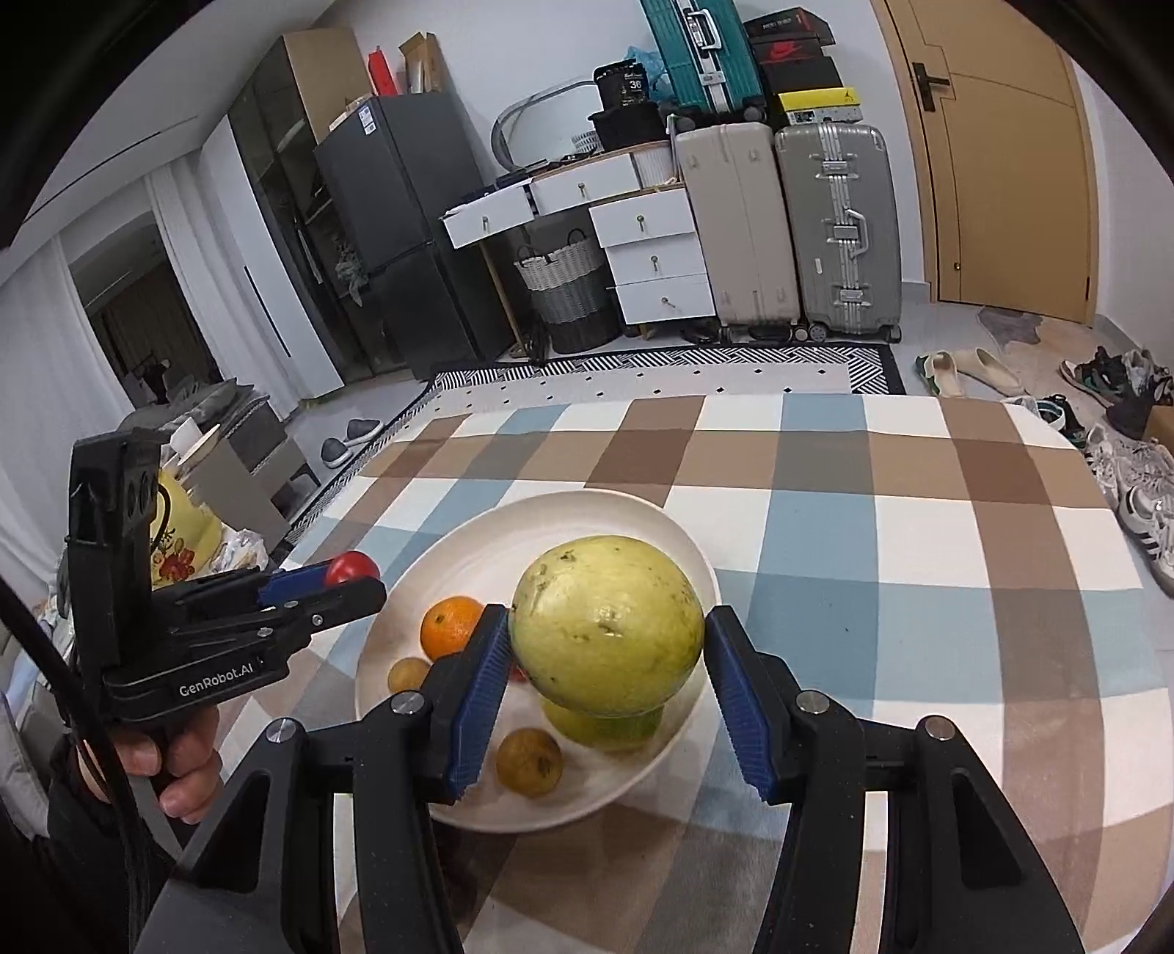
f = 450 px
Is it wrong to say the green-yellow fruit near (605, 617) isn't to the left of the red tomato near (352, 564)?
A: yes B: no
B
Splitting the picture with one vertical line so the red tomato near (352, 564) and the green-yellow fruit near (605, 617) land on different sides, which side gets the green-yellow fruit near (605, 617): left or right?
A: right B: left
A
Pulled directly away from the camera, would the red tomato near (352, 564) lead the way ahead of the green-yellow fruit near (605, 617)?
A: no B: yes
B
